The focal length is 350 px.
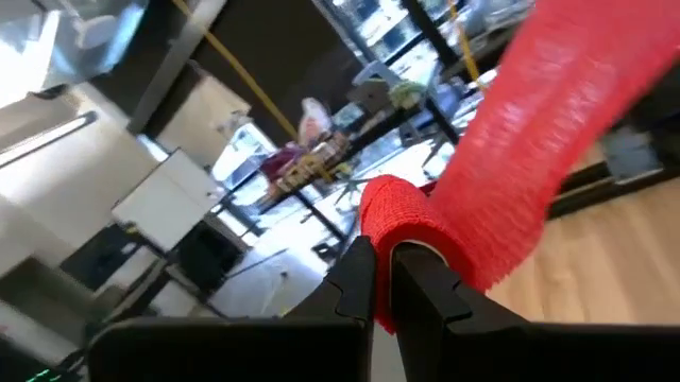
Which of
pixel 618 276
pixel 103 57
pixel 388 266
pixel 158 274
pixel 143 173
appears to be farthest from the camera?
pixel 143 173

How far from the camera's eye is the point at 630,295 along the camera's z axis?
40.3 centimetres

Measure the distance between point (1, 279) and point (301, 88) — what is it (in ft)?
11.021

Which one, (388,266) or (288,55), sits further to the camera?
(288,55)

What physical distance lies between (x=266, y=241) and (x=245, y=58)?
2.696 meters

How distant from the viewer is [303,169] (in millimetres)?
2527

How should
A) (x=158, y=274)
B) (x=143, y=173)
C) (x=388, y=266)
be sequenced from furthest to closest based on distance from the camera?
(x=143, y=173) > (x=158, y=274) > (x=388, y=266)

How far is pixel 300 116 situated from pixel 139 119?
215.8 centimetres

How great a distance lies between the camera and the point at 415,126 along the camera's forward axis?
3232mm

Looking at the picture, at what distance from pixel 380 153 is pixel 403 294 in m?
3.627

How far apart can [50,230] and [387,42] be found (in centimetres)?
395.9

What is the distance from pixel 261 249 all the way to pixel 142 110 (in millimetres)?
2432

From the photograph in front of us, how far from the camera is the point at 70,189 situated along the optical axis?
3.731 metres

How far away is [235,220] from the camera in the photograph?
5.198m

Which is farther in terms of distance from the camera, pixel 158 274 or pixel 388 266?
pixel 158 274

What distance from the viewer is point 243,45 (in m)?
3.654

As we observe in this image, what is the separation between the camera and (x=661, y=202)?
468mm

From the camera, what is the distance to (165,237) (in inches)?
164.32

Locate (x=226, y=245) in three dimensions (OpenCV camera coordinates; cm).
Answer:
(-173.1, 75.8, 510.5)

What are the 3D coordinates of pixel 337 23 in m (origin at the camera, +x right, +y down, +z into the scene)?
(-0.057, -1.713, 3.418)

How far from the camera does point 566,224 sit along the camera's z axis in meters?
0.546

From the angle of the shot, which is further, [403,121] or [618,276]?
[403,121]

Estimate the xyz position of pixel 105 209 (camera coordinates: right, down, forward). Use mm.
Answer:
(-2746, 171, 3934)
